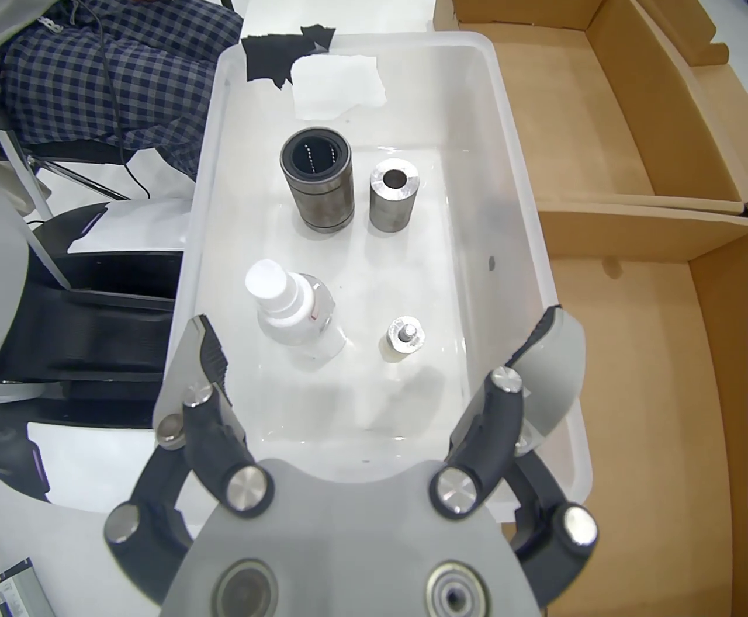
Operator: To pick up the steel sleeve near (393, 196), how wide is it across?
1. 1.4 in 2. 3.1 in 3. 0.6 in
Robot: 1
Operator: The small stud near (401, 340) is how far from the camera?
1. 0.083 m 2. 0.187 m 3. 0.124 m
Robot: 2
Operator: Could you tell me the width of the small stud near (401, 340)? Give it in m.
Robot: 0.025 m
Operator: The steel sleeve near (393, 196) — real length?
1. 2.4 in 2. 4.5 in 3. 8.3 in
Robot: 1
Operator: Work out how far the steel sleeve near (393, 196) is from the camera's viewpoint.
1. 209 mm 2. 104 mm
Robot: 1
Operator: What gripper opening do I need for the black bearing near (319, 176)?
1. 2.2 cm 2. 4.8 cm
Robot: 2
